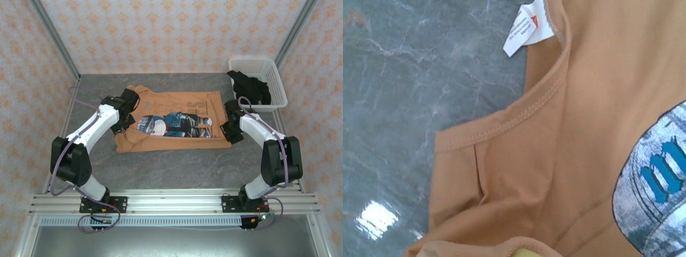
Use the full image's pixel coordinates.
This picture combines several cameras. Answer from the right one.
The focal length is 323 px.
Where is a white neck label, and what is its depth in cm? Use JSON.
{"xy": [525, 28], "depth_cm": 20.1}
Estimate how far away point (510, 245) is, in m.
0.084
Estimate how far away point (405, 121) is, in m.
0.215
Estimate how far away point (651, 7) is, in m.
0.202
